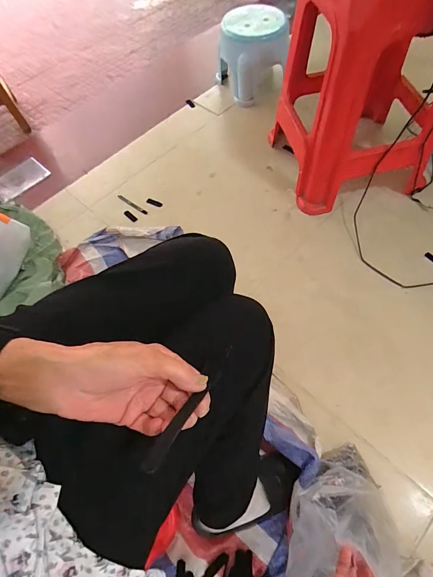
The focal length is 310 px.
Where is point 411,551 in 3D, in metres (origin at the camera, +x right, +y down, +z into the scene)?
(0.356, 0.480, 0.506)

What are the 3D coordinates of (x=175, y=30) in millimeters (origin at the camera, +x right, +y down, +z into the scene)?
(-162, -1102, 1463)

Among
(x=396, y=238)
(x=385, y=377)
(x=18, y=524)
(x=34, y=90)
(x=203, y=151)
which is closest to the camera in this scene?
(x=18, y=524)

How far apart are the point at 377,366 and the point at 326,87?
2.158 ft

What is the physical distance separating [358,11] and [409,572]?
41.11 inches

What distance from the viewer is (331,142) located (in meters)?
0.789

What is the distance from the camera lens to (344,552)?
0.366 metres

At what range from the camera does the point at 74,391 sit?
0.827 ft

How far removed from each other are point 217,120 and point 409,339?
1.006 meters

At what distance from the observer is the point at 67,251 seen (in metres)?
0.951

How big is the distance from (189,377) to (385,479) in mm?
566

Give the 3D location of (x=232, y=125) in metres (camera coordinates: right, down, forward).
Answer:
(0.070, -0.597, 1.219)

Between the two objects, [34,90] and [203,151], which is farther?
[34,90]

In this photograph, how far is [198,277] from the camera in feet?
1.256

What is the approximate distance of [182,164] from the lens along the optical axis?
3.380 ft

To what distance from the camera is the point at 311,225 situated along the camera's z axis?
0.921 metres

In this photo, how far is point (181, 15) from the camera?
62.43 inches

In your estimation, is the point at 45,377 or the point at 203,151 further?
the point at 203,151

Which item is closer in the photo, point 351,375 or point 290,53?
point 351,375

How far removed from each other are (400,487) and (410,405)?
16.8 centimetres

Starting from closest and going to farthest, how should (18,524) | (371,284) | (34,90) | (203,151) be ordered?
1. (18,524)
2. (371,284)
3. (203,151)
4. (34,90)

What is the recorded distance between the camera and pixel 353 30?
0.668m

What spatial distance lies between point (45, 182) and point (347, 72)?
3.057 ft
